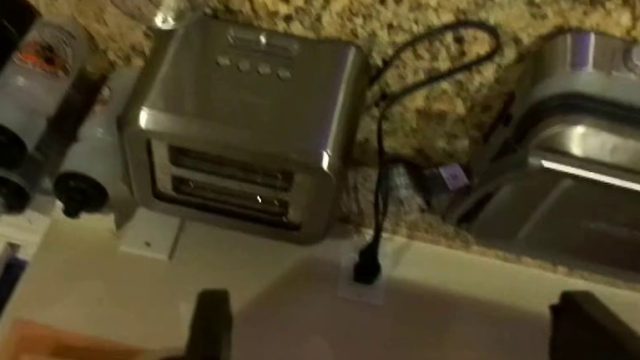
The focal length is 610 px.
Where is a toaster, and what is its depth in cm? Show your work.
Position in the image: (241, 113)
Opposite edges: (129, 98), (349, 149)
Apparent size = sqrt((349 - 129)^2 + (149 - 98)^2) = 226 px
True size: about 24.8 cm
Depth = focal length * true size / apparent size = 610 * 24.8 / 226 = 66.9 cm
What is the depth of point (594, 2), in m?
0.64
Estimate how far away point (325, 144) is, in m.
0.66
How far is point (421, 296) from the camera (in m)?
0.85
